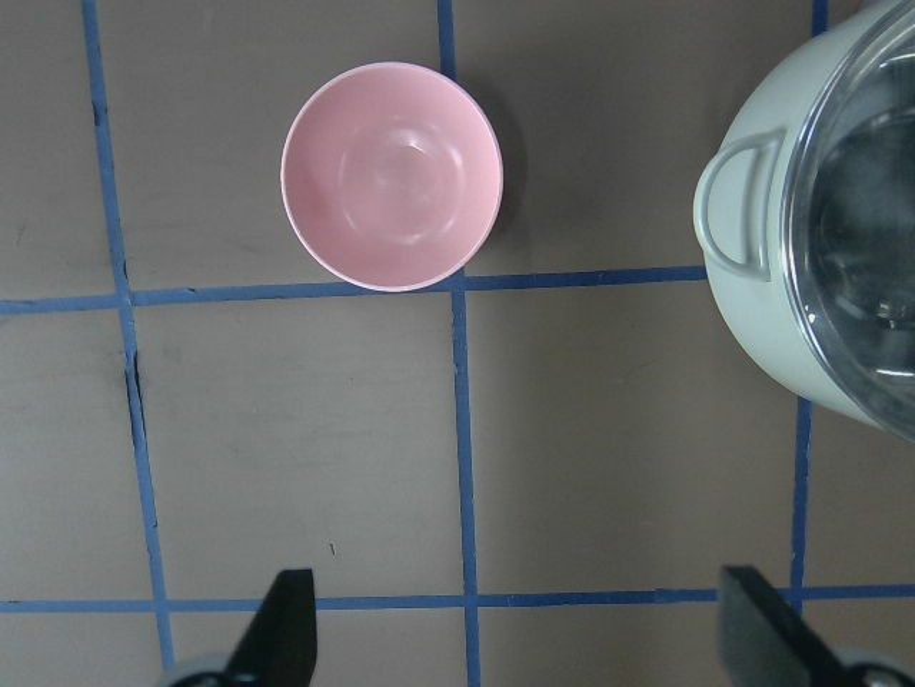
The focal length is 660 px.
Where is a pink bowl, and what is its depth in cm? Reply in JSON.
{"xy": [392, 161], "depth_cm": 44.1}
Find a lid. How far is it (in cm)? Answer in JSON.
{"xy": [849, 189], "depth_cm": 40.7}
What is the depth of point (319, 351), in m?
0.472
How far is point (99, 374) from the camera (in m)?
0.482
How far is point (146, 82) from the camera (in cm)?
44.9
